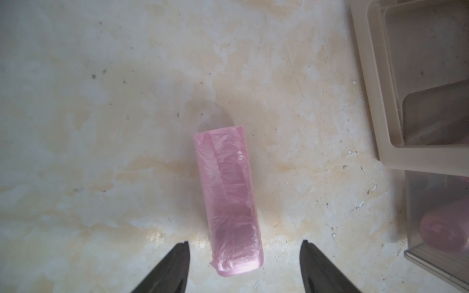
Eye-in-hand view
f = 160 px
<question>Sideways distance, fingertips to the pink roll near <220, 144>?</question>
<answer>Left by 12 mm.</answer>
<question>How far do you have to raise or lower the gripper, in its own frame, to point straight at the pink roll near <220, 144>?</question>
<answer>Up by 46 mm.</answer>
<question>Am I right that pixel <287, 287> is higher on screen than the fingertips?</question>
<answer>No.</answer>
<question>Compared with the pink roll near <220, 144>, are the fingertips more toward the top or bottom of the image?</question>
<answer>Bottom.</answer>
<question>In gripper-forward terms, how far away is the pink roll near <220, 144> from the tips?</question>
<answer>About 34 mm.</answer>
